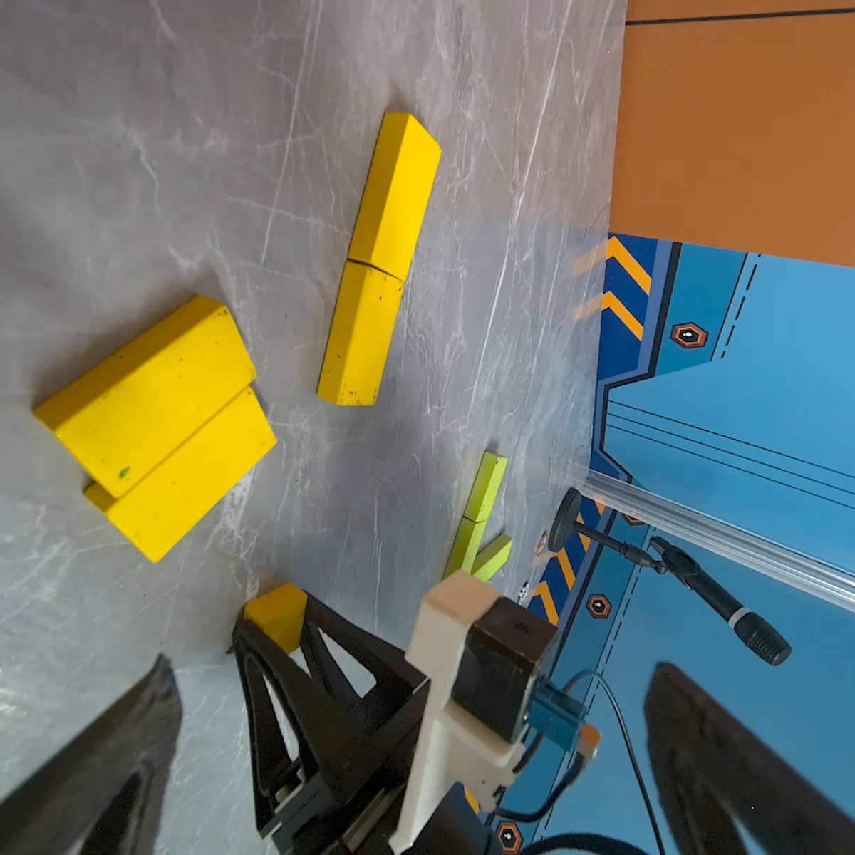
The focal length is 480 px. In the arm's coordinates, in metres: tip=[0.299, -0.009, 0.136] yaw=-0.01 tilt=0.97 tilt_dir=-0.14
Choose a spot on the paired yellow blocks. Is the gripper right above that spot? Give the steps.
Paired yellow blocks: pixel (155, 423)
Spot straight below the gripper: (129, 482)
Offset right in the image ≈ 0.013 m
Offset up in the image ≈ 0.013 m
Image right, in the arm's axes = (cos(yaw), sin(yaw)) = (cos(-0.01), sin(-0.01)) = (1.000, -0.010)
Image up, in the arm's axes = (-sin(yaw), cos(yaw)) = (0.010, 1.000)
Move = offset right × image right + offset up × image up = 0.013 × (1.000, -0.010) + 0.013 × (0.010, 1.000) = (0.013, 0.013) m
Target = tip + move = (0.299, -0.009) + (0.013, 0.013) = (0.312, 0.004) m
Distance to move = √(0.013² + 0.013²) = 0.018 m
Lined up (within 0.02 m)? 0.018 < 0.02, so yes
